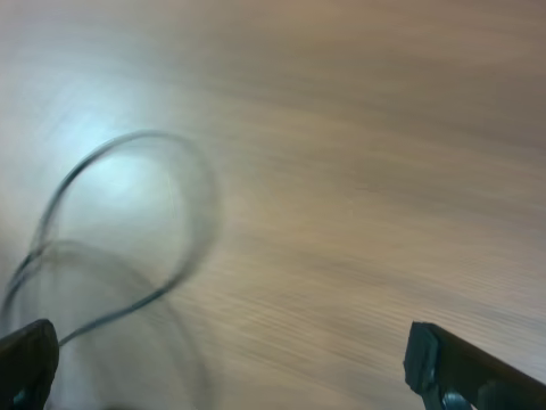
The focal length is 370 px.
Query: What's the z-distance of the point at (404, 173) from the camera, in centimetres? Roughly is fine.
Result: 25cm
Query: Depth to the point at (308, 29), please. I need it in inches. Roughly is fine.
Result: 11in
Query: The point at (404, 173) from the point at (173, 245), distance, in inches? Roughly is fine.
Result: 6in
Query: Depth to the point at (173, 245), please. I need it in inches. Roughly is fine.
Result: 10in
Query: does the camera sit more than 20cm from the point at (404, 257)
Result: Yes
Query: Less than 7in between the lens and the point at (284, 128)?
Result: No
